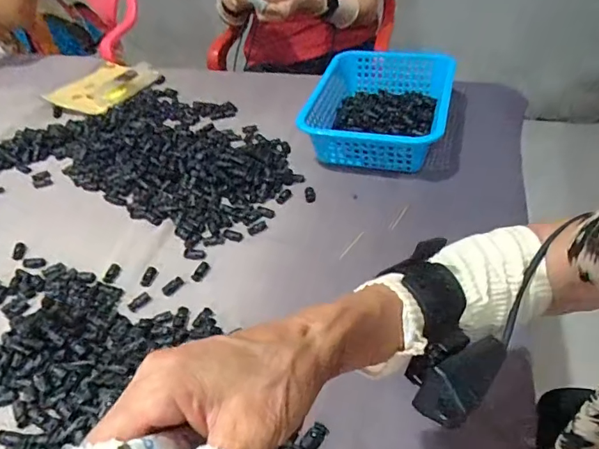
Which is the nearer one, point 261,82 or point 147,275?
point 147,275

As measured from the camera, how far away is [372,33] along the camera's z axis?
4.194 ft

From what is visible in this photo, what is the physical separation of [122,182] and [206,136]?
0.527ft

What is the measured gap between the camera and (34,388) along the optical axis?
0.507m

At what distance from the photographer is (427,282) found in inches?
11.30

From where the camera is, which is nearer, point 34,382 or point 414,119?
point 34,382

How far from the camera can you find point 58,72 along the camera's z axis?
1.071 m

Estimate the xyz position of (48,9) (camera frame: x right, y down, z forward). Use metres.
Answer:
(-0.622, -0.533, 1.248)

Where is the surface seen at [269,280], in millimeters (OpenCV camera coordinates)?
(-40, 77, 656)

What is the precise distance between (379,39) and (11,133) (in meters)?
0.913

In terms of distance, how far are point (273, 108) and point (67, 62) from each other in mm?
458

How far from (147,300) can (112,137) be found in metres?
0.384

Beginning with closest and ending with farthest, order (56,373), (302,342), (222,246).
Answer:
(302,342) → (56,373) → (222,246)

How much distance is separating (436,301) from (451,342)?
2.6 cm

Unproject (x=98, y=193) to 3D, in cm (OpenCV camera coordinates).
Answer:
(-31.8, -4.9, 78.2)

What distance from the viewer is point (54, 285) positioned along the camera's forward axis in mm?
626

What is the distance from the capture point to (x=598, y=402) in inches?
12.24

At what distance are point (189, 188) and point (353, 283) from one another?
289 millimetres

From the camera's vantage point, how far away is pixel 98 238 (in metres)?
0.691

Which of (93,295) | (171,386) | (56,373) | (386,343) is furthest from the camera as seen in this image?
(93,295)

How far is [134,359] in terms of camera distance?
0.497 meters

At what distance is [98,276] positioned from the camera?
2.074ft

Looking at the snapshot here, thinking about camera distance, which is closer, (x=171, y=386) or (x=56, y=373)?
(x=171, y=386)
